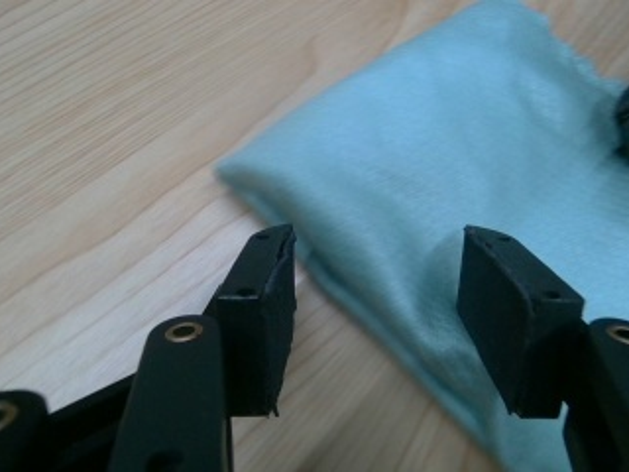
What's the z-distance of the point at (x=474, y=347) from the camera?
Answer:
8.8 cm
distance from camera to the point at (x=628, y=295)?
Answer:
9.5 cm
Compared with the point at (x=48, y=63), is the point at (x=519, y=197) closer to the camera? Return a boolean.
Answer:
true
